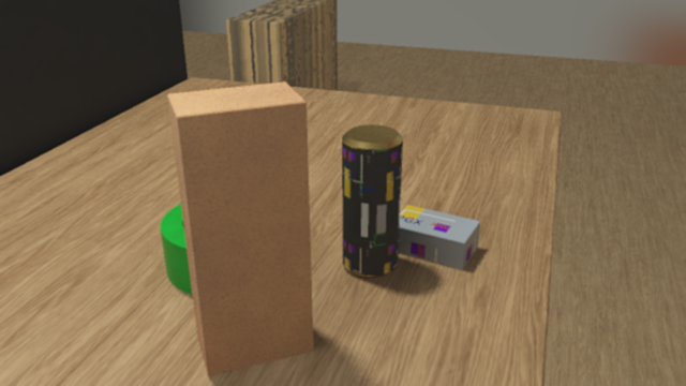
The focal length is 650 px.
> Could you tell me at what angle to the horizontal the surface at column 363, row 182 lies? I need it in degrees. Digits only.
90
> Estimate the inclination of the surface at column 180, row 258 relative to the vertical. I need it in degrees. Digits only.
0
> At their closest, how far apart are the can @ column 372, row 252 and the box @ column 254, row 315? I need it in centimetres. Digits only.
8
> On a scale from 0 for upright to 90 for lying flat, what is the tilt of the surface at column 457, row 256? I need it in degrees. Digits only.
0
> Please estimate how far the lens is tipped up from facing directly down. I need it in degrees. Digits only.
64
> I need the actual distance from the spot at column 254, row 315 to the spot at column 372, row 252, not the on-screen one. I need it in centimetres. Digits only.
15
